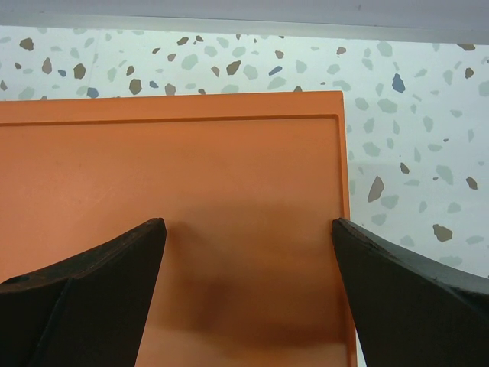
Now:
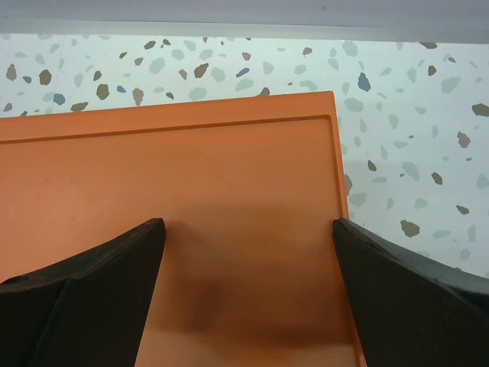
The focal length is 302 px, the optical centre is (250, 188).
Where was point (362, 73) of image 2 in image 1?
[397, 74]
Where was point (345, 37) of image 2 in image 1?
[380, 37]
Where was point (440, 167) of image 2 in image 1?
[475, 171]
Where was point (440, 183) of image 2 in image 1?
[475, 188]
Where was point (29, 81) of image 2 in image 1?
[64, 75]
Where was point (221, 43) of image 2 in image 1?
[254, 40]
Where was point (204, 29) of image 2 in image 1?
[237, 26]
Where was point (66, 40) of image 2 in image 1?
[101, 35]
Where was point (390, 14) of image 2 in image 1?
[427, 14]
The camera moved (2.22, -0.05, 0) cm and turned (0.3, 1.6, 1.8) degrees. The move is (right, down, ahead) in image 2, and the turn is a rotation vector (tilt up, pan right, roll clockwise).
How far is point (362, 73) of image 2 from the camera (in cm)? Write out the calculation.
Match in image 1: (397, 74)
Lens distortion: small
Without the rotation = (397, 74) rotated by (-0.3, -1.6, -1.8) degrees = (383, 73)
Shift in x = 383 - 362 = 21 px
Pixels from centre = 383 - 250 = 133 px
Depth = (focal length · move right - pixels from centre · move ahead) / shift = (302 · 2.22 - 133 · 0) / 21 = (670.44 - 0) / 21 = 670.44 / 21 = 31.9 cm
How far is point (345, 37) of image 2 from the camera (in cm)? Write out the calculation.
Match in image 1: (380, 37)
Lens distortion: small
Without the rotation = (380, 37) rotated by (-0.3, -1.6, -1.8) degrees = (365, 37)
Shift in x = 365 - 345 = 20 px
Pixels from centre = 365 - 250 = 115 px
Depth = (focal length · move right - pixels from centre · move ahead) / shift = (302 · 2.22 - 115 · 0) / 20 = (670.44 - 0) / 20 = 670.44 / 20 = 33.5 cm
